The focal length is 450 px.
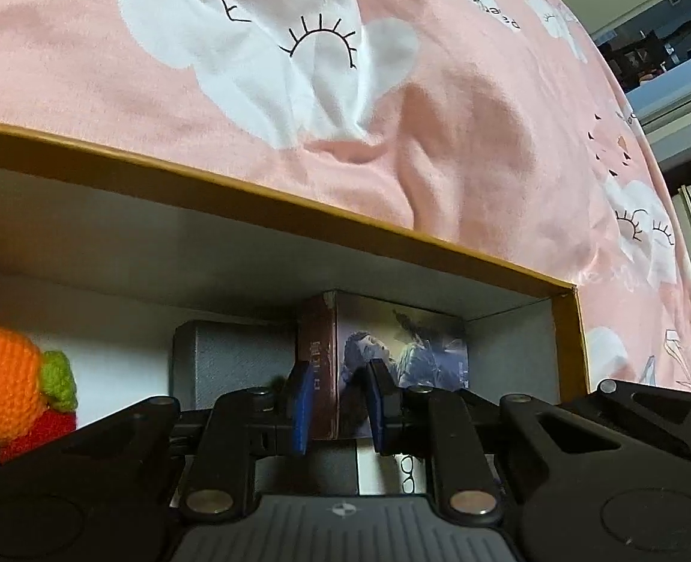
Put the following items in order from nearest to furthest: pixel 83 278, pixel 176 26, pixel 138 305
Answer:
pixel 83 278, pixel 138 305, pixel 176 26

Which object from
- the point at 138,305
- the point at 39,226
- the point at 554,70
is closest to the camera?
the point at 39,226

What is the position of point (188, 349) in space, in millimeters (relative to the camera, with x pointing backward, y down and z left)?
(-160, 26, 59)

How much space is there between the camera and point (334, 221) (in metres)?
0.108

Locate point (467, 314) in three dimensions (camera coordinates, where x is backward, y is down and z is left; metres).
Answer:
(-0.211, 0.016, -0.059)

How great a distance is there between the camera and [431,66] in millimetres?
257

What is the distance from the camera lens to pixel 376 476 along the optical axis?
189 mm

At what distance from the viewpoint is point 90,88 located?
164 millimetres

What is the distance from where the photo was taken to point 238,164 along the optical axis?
215 millimetres

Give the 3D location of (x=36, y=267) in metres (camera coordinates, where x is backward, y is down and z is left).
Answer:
(-0.132, -0.004, 0.110)

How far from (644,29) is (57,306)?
5.018 m

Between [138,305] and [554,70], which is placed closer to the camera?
[138,305]

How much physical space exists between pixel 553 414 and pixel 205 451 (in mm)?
69

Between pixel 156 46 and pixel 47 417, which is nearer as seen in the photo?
pixel 47 417

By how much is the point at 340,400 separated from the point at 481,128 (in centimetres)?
19.9

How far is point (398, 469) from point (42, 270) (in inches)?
6.82

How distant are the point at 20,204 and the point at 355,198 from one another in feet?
0.662

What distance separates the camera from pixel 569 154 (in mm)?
305

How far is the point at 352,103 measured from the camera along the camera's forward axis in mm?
270

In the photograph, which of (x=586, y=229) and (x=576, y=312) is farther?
(x=586, y=229)

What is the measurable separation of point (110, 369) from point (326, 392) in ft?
0.283

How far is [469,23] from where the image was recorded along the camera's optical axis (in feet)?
0.882

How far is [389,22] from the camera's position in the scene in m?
0.272
